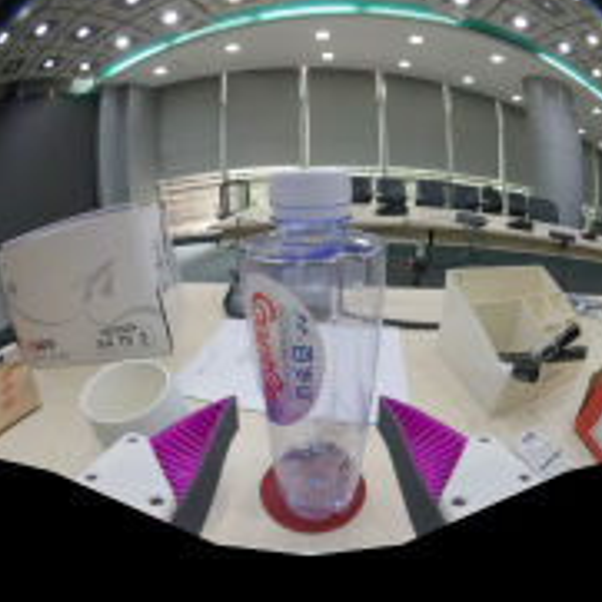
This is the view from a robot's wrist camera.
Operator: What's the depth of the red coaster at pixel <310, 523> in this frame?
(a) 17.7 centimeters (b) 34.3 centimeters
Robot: a
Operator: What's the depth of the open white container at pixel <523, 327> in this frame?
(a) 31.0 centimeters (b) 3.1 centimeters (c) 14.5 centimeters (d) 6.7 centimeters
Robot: a
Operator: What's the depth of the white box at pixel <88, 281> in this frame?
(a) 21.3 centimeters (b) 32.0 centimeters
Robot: b
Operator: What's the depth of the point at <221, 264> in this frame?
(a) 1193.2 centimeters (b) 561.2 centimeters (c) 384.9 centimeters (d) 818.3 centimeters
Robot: c
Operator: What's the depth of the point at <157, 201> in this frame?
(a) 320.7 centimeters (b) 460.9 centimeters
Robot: b
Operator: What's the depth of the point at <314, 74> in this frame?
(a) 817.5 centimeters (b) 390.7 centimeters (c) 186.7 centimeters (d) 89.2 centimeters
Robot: b
